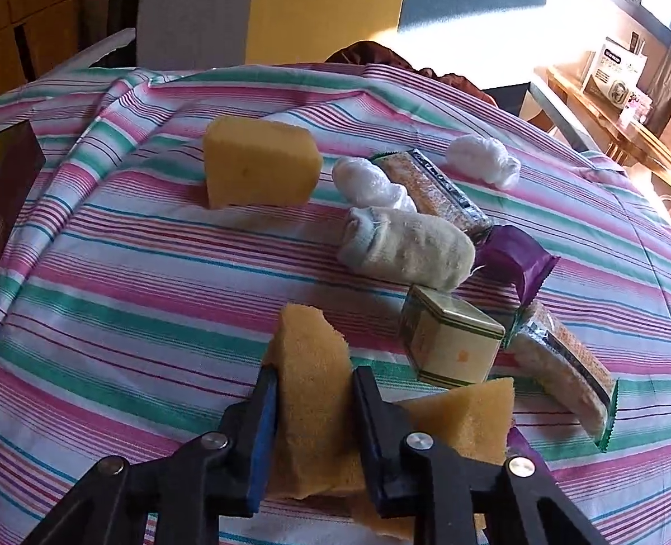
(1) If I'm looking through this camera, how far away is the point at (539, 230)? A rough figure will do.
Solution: Roughly 11 in from the viewpoint.
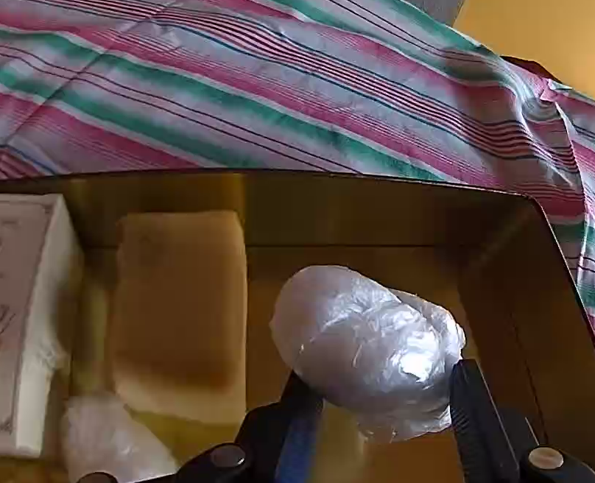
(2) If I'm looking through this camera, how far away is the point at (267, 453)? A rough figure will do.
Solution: Roughly 3 in from the viewpoint.
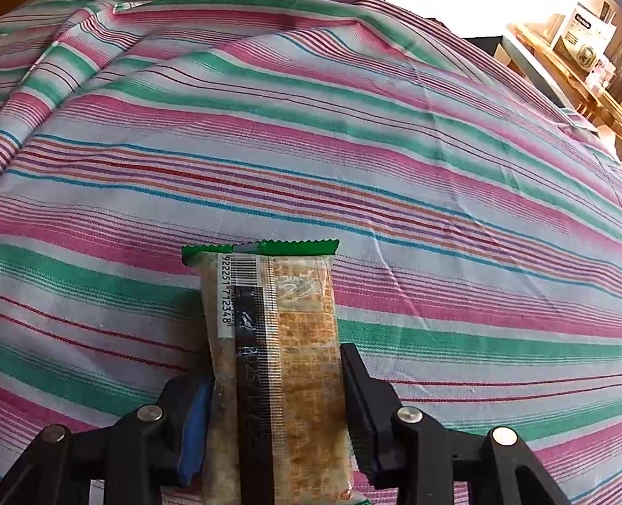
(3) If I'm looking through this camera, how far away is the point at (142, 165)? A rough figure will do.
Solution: Roughly 6 in from the viewpoint.
